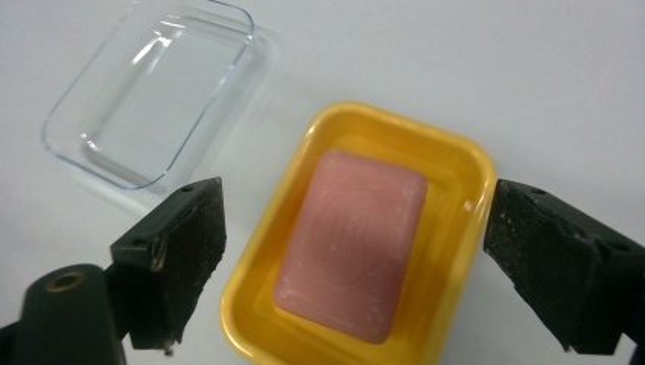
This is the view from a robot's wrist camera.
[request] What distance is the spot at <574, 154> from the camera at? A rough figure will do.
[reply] 18 cm
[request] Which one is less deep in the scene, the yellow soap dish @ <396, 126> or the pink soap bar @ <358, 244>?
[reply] The pink soap bar
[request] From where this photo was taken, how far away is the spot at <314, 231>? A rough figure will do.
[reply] 15 cm
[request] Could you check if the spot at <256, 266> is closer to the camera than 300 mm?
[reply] Yes
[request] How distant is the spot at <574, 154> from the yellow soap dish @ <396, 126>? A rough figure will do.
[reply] 11 cm
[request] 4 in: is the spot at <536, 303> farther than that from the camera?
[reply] No
